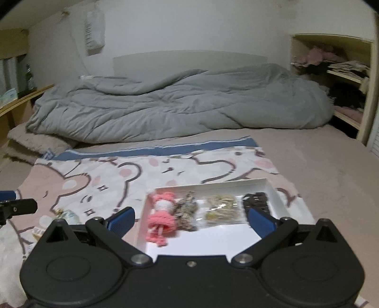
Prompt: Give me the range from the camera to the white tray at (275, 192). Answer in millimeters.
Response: 400 millimeters

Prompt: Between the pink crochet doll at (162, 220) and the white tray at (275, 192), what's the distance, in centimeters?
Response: 27.5 centimeters

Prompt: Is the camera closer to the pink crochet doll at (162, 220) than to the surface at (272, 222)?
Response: Nope

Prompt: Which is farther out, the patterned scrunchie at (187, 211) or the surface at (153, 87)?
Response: The surface at (153, 87)

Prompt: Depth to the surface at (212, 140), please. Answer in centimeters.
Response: 74.0 centimeters

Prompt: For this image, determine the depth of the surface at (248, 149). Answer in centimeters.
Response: 63.8 centimeters

